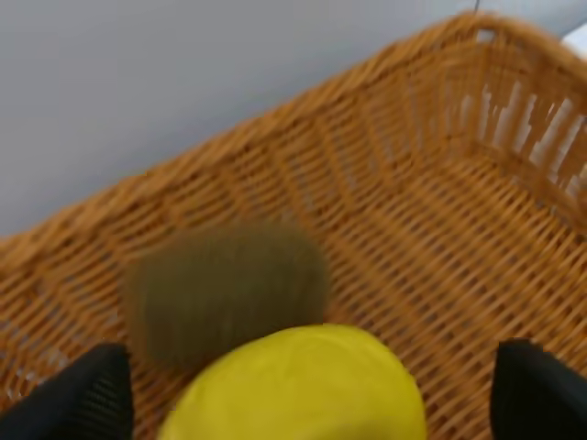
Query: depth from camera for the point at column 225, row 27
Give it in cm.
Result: 35 cm
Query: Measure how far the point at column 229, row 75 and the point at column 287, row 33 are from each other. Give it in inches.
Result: 2 in
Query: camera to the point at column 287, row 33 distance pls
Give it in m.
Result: 0.37 m
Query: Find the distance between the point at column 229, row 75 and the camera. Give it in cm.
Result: 36 cm
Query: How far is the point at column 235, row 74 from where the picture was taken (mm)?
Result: 366 mm
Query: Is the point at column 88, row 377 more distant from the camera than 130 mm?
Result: No
